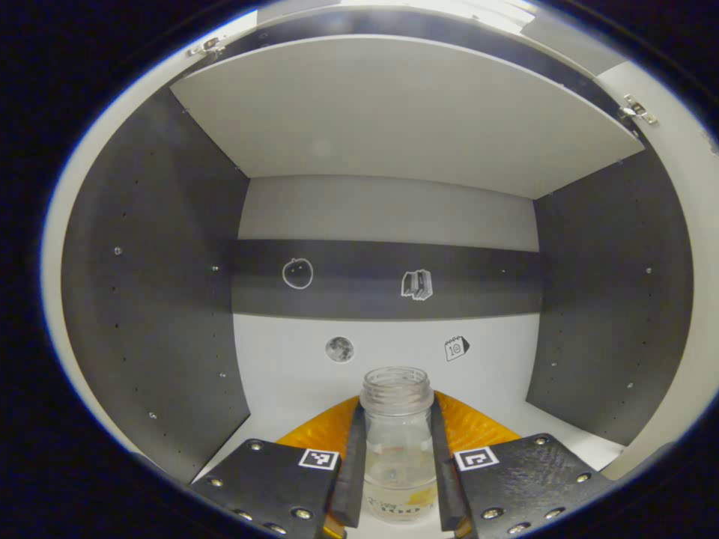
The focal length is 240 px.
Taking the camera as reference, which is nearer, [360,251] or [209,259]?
[209,259]

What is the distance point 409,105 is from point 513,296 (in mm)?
343

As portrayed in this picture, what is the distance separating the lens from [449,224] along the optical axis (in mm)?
337

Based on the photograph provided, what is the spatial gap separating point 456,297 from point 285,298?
0.802 ft

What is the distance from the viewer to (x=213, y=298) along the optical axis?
269 mm

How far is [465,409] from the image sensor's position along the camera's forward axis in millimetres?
103

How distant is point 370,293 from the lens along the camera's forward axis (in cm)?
32.6

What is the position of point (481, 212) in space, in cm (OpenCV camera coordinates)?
(19.3, -10.7, 33.9)

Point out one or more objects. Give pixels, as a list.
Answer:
- white cabinet shelf (561, 434)
- clear glass bottle (397, 450)

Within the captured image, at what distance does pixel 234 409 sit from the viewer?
26.4cm

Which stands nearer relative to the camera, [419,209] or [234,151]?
[234,151]

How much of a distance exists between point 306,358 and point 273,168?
315 mm

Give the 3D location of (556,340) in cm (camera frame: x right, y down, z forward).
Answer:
(31.2, 13.3, 27.3)

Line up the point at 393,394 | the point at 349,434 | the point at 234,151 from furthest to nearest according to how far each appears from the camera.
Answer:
1. the point at 234,151
2. the point at 393,394
3. the point at 349,434

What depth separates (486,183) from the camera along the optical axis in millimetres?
316

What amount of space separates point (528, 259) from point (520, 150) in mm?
214

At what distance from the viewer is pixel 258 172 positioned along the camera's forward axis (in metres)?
0.32

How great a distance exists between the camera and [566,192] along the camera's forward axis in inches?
10.01
